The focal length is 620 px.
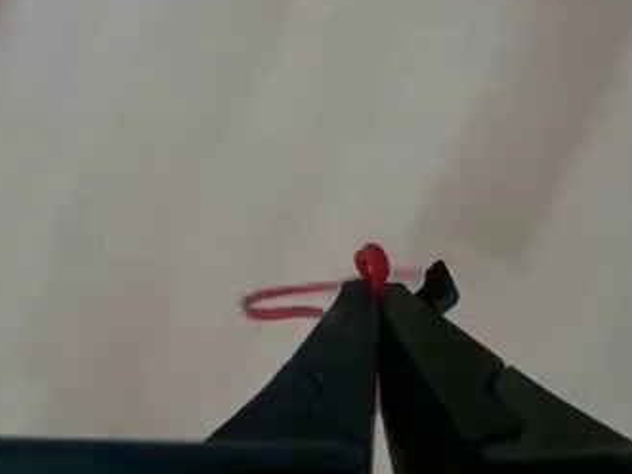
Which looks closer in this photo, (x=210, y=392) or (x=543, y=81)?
(x=543, y=81)

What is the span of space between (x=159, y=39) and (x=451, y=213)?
0.16 meters

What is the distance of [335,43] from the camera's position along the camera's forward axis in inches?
10.86

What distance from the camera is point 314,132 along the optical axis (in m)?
0.28

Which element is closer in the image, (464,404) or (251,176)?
(464,404)

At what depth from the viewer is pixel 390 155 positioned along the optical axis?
0.900 ft

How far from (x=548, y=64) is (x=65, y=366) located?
27.0cm

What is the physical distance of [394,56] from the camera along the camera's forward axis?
27.1 centimetres

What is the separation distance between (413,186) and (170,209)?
0.12 m

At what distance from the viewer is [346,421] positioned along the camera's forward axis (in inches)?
2.43

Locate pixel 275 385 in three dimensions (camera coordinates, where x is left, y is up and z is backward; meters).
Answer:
(0.005, -0.016, -0.070)

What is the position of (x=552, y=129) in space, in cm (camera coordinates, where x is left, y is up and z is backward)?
(-9.9, 4.5, -26.0)

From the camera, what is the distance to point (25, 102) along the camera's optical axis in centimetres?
31.0

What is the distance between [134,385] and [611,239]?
0.752ft

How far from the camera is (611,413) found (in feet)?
0.86

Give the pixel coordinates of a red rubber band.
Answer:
(312, 297)

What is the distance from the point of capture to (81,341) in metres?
0.31

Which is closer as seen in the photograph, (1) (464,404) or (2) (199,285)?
(1) (464,404)
